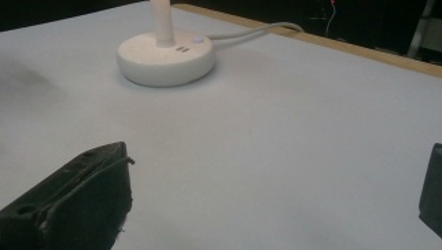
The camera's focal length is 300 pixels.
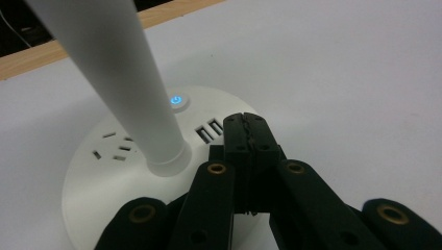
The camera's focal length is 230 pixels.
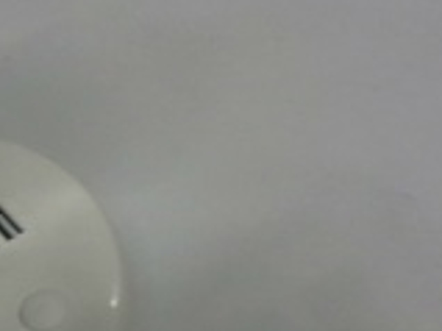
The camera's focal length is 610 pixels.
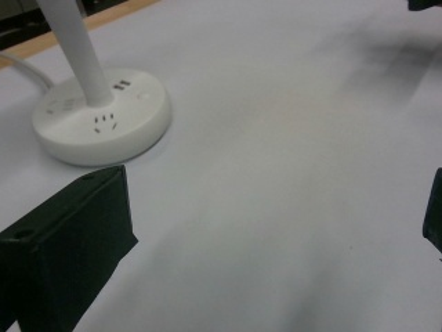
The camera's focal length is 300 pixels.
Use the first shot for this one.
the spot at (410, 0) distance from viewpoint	1405 millimeters
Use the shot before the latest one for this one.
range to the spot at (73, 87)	250 millimeters
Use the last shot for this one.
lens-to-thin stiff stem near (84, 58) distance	242 millimeters
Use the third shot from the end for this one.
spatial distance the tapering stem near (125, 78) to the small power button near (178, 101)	76 millimeters
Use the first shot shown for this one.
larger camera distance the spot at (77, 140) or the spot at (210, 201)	The spot at (77, 140)
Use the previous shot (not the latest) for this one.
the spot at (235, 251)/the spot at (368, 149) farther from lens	The spot at (368, 149)
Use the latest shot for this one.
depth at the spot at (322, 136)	273 millimeters
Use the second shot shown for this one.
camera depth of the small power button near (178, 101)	145 millimeters
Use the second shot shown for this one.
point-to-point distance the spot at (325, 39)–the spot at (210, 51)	116 millimeters
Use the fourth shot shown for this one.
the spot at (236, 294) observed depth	184 millimeters
